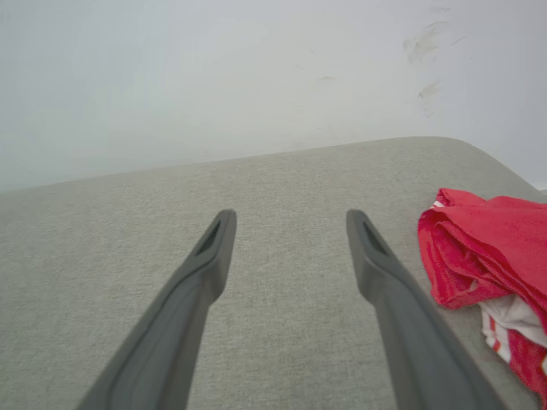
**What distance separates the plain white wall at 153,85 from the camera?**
From where the picture was taken, the plain white wall at 153,85 is about 53.9 centimetres away.

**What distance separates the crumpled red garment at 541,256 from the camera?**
From where the picture was taken, the crumpled red garment at 541,256 is about 17.6 centimetres away.

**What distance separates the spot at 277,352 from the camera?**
From where the picture was taken, the spot at 277,352 is about 19.0 centimetres away.

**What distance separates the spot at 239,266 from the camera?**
From where the picture was taken, the spot at 239,266 is about 25.0 centimetres away.

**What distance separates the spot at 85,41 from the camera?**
From where the picture was taken, the spot at 85,41 is about 49.6 centimetres away.

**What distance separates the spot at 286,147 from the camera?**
From where the picture was taken, the spot at 286,147 is about 61.3 centimetres away.

